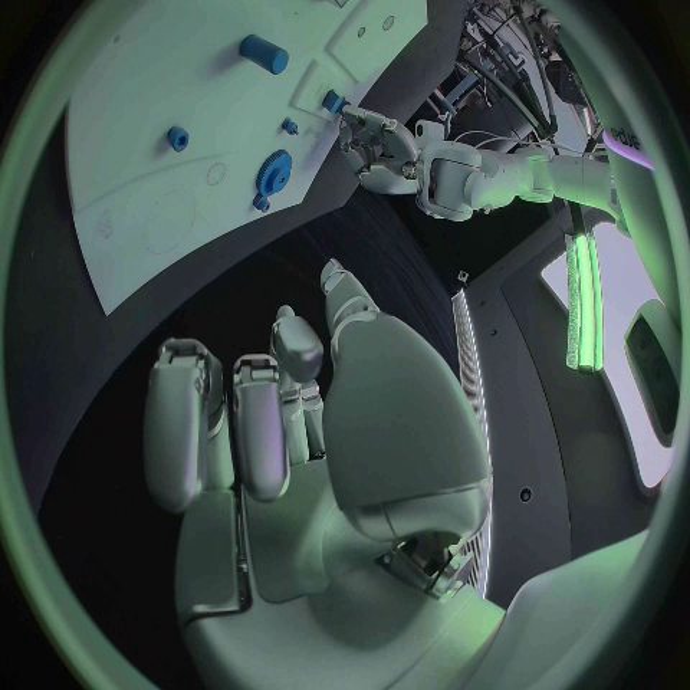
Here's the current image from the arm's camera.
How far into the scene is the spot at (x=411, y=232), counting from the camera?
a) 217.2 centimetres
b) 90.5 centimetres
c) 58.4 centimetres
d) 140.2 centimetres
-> a)
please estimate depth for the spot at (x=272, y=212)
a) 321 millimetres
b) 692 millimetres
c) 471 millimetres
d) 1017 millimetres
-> a)
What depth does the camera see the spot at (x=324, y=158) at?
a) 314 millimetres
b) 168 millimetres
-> a)
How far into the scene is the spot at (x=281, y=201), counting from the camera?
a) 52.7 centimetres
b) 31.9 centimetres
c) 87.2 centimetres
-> b)
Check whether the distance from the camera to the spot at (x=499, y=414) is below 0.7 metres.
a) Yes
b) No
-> b)
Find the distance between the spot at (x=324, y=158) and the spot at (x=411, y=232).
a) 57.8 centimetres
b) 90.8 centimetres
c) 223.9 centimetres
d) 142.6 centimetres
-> c)
